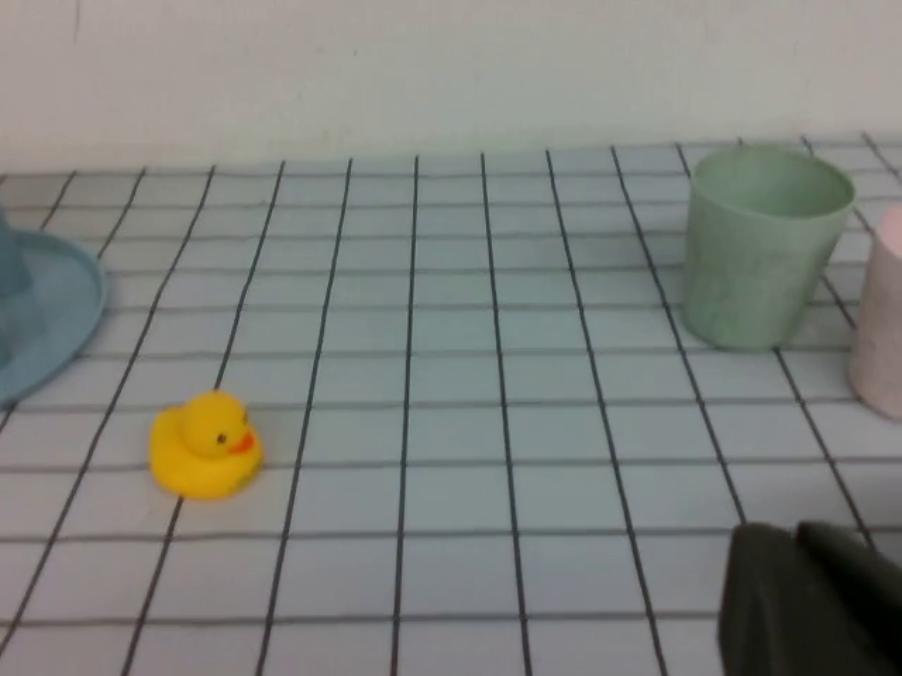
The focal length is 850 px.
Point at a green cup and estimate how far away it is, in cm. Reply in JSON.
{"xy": [764, 247], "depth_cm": 37.4}
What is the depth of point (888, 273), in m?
0.35
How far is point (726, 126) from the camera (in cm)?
57.9
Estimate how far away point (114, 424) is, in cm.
37.9
